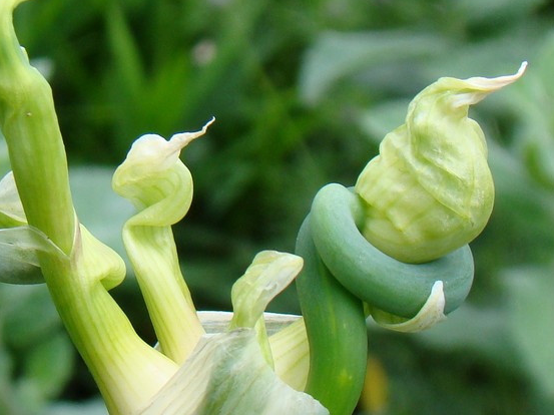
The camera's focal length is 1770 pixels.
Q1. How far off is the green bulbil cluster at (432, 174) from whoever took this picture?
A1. 0.259 m

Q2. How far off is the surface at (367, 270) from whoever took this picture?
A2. 0.258 m

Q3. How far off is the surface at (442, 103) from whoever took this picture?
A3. 0.261 m

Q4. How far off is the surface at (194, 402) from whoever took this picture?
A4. 0.263 m

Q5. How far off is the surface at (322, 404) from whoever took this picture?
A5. 0.261 m

